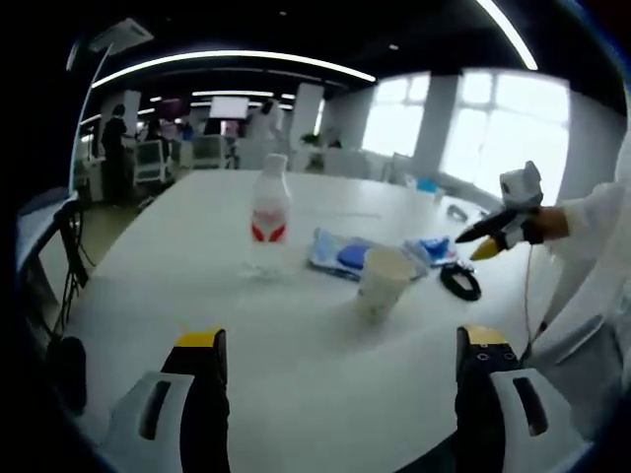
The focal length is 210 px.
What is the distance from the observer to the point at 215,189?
0.622 metres

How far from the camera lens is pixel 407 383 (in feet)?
0.599

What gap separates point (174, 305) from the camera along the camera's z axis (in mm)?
203

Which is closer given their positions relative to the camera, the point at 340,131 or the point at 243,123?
the point at 243,123

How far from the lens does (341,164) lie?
1.694 metres

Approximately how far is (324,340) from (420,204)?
3.059ft

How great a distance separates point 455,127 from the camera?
2255 mm

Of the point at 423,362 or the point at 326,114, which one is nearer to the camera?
the point at 423,362

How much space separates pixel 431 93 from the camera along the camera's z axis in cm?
244.5

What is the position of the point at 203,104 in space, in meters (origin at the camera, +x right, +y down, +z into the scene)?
(-3.527, -3.665, 3.835)

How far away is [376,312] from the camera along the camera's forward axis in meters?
0.258

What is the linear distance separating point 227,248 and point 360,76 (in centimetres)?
488.4

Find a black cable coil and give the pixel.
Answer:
(459, 280)

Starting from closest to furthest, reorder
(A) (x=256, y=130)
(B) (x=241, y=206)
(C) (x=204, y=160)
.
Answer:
(B) (x=241, y=206), (C) (x=204, y=160), (A) (x=256, y=130)

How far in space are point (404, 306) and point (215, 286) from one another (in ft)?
0.931

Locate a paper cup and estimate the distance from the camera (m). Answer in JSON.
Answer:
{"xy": [382, 280], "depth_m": 0.229}

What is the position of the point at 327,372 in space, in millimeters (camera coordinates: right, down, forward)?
(-8, 135, 187)

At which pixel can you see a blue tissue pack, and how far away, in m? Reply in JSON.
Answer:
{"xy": [432, 248], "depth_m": 0.466}

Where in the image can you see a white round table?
(148, 286)

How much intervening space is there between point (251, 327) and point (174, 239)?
26.8cm

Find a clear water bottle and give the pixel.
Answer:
(269, 209)

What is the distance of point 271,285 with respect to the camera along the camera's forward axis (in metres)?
0.290
